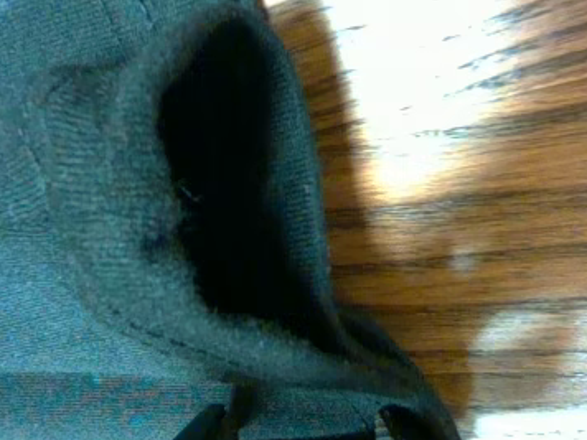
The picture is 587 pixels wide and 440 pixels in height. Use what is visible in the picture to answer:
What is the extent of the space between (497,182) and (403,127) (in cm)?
1.5

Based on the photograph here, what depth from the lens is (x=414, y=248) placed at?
0.267 feet

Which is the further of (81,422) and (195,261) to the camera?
(81,422)

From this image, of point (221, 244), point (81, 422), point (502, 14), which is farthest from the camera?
point (81, 422)

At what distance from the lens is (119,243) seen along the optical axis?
8.3 centimetres

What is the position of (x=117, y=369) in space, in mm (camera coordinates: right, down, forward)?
(-33, 29, 102)

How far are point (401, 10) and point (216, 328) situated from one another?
54 mm

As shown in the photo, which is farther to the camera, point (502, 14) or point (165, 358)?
point (165, 358)

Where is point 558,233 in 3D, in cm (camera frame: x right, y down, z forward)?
(3.7, 0.2, 7.4)

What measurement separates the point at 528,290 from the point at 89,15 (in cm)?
7.7

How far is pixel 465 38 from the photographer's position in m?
0.067

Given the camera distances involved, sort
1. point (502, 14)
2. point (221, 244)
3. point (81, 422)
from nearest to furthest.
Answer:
point (502, 14)
point (221, 244)
point (81, 422)

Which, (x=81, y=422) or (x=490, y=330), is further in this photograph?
(x=81, y=422)

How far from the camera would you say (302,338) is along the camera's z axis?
3.34 inches

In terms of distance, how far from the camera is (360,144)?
0.254ft

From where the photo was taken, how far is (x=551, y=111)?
67 mm

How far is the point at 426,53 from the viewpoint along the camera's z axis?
0.069 m

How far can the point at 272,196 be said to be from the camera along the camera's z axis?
0.081m

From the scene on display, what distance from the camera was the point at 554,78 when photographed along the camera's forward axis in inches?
2.59

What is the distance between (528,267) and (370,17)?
4.2cm

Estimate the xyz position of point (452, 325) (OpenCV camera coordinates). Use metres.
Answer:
(0.026, 0.017, 0.085)

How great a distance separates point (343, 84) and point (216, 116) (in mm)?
19
